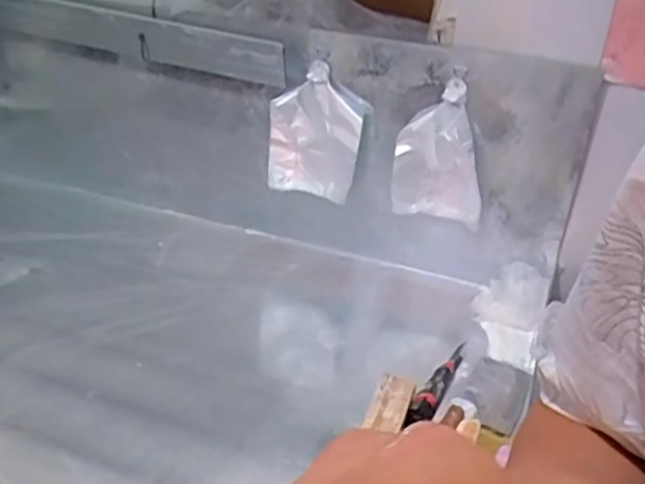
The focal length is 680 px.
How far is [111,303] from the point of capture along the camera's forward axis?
1.267m

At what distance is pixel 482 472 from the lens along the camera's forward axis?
0.152 metres

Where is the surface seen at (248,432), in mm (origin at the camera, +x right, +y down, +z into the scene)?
(-111, 286, 1024)

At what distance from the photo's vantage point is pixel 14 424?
3.074 ft

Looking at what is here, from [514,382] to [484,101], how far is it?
537mm

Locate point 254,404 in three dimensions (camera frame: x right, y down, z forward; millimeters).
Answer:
(-113, 271, 1138)

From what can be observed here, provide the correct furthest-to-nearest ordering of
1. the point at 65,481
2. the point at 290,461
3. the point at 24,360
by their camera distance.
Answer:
the point at 24,360 → the point at 290,461 → the point at 65,481

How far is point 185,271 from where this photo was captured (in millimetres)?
1431

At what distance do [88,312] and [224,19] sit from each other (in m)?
0.711

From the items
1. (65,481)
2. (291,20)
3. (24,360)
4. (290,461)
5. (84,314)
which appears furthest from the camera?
(291,20)

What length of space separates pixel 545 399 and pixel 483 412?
0.684 meters

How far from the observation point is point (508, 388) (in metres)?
1.131

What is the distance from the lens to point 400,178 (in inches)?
56.14

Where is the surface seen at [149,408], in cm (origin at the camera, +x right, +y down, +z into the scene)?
(-25.9, 24.9, 101.9)

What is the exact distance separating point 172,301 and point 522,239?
2.480ft

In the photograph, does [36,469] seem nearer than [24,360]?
Yes

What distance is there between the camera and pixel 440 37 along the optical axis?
1.318 m

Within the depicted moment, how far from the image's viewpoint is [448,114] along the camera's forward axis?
131.3 centimetres

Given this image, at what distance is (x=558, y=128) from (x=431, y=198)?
0.968ft

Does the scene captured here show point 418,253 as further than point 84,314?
Yes

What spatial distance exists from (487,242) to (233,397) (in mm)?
652

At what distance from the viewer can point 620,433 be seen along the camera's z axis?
0.331m

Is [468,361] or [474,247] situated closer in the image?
[468,361]
